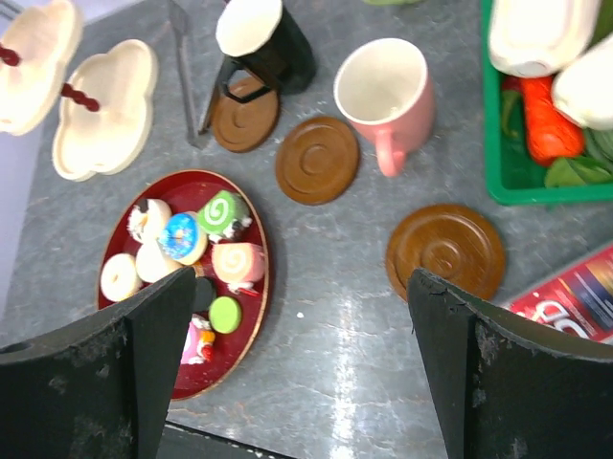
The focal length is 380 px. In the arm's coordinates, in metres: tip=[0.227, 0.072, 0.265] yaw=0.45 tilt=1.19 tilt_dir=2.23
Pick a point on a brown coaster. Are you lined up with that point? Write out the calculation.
Brown coaster: at (445, 251)
Going straight down, the gripper lands at: (419, 304)
Offset right in the image ≈ 0.030 m
Offset up in the image ≈ 0.049 m
Image right, in the arm's axes = (cos(yaw), sin(yaw)) = (cos(0.45), sin(0.45)) = (0.900, 0.435)
Image up, in the arm's axes = (-sin(yaw), cos(yaw)) = (-0.435, 0.900)
Move = offset right × image right + offset up × image up = 0.030 × (0.900, 0.435) + 0.049 × (-0.435, 0.900) = (0.006, 0.057) m
Target = tip + move = (0.227, 0.072) + (0.006, 0.057) = (0.233, 0.129) m
Distance to move = √(0.006² + 0.057²) = 0.057 m
Lined up (within 0.02 m)? 0.057 ≥ 0.02, so no
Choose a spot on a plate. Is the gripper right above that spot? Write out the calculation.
Plate: at (220, 368)
Going straight down, the gripper lands at: (419, 304)
Offset right in the image ≈ -0.242 m
Offset up in the image ≈ -0.069 m
Image right, in the arm's axes = (cos(yaw), sin(yaw)) = (cos(0.45), sin(0.45)) = (0.900, 0.435)
Image up, in the arm's axes = (-sin(yaw), cos(yaw)) = (-0.435, 0.900)
Move = offset right × image right + offset up × image up = -0.242 × (0.900, 0.435) + (-0.069) × (-0.435, 0.900) = (-0.188, -0.167) m
Target = tip + move = (0.227, 0.072) + (-0.188, -0.167) = (0.039, -0.095) m
Distance to move = √((-0.188)² + (-0.167)²) = 0.251 m
Lined up (within 0.02 m)? 0.251 ≥ 0.02, so no
